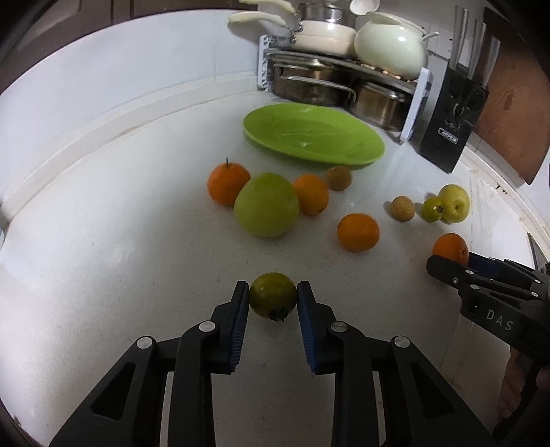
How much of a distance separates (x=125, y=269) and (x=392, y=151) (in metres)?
0.412

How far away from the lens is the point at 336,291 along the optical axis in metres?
0.148

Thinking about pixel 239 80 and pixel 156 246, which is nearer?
pixel 156 246

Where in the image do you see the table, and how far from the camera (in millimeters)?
(102,240), 161 millimeters

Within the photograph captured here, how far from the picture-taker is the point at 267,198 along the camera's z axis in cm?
14.4

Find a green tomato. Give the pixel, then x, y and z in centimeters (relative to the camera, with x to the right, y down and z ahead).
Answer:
(273, 298), at (0.0, 3.4, 10.6)

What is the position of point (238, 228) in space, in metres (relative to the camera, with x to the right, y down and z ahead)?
(-0.030, -0.004, 0.181)

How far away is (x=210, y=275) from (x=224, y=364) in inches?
3.80

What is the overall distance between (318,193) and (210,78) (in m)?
0.437

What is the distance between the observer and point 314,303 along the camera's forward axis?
0.299 ft

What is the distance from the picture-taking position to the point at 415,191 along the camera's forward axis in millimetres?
239

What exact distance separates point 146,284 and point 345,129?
0.369 m

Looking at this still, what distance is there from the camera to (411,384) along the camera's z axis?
0.041 m

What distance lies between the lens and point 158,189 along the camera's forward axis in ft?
0.686

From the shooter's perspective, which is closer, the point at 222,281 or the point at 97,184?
the point at 222,281

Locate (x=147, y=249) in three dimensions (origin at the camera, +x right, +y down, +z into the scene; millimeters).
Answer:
(-109, 14, 160)

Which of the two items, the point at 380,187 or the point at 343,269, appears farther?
the point at 380,187

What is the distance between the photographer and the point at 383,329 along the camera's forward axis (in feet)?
0.423

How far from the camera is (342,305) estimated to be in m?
0.141
